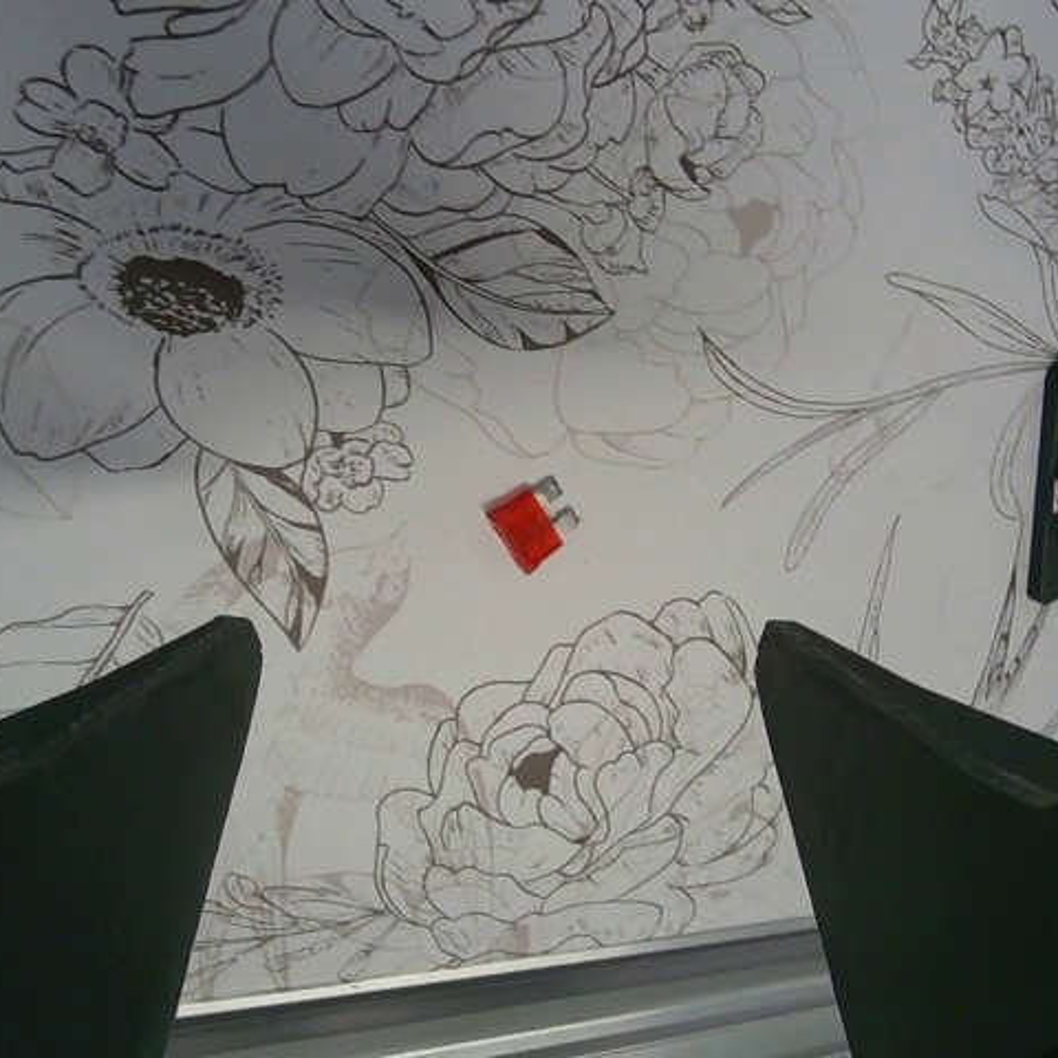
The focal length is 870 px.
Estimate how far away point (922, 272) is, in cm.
22.7
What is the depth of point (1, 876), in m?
0.079
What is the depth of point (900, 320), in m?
0.231
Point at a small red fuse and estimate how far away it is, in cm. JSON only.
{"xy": [521, 519], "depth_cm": 20.9}
